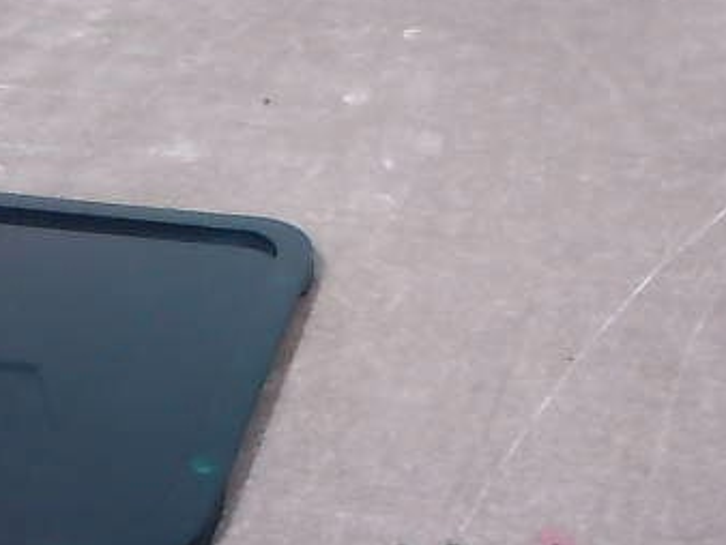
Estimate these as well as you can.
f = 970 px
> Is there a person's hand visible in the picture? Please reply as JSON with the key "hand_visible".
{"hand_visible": false}
> Estimate the depth separation of the point at 18,24 relative to the point at 288,374. No need to be exact.
0.23 meters
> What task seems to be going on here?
No clear task is visible, as the view only shows part of a dark blue item lying still.
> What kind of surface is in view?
It is a greyish, scuffed flat surface with pale marks and a thin light line across it.
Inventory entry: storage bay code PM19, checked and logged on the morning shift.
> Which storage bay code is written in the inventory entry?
PM19
